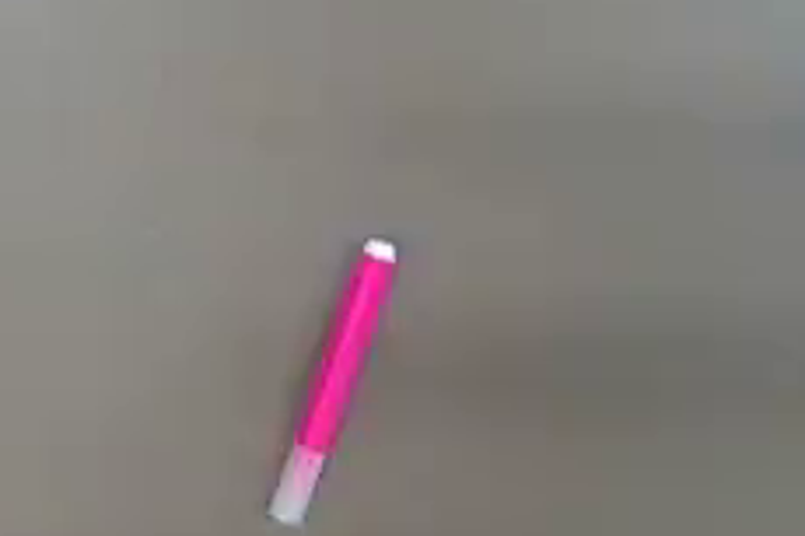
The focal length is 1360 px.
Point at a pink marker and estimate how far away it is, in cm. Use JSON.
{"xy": [334, 387], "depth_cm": 59.6}
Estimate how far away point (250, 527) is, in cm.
61.8
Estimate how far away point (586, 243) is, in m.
0.595
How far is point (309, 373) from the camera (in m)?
0.605
